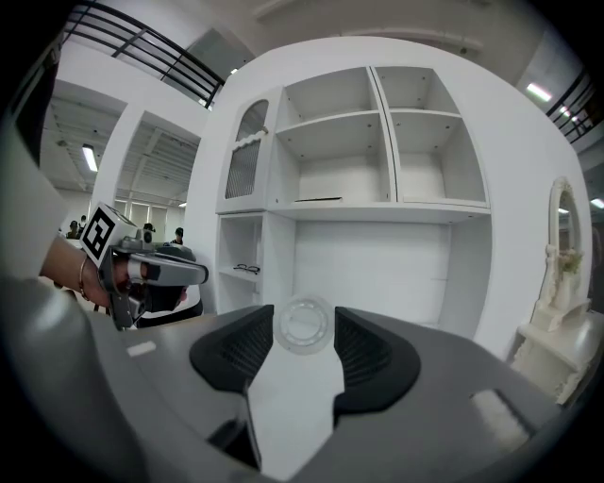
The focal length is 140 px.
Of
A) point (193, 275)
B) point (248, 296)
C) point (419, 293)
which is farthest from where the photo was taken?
point (248, 296)

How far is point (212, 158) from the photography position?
113.2cm

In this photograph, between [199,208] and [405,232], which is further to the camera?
[199,208]

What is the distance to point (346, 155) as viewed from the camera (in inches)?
24.15

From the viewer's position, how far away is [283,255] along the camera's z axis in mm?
608

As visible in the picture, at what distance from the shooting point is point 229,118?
108.4 cm

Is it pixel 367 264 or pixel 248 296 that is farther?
pixel 248 296

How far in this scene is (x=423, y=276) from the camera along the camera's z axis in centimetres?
47.7

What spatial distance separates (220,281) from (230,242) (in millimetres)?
193

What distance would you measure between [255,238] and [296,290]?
382 millimetres

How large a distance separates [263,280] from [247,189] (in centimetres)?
35.3

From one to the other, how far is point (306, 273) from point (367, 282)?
290mm

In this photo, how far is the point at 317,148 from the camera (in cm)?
58.5

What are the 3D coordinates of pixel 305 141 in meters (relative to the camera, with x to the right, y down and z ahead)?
(0.004, -0.411, 0.535)

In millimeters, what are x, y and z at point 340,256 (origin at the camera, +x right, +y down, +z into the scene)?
(162, 81, 628)

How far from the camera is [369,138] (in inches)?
18.58

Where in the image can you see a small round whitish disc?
(304, 327)

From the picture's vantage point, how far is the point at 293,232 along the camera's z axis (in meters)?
0.678
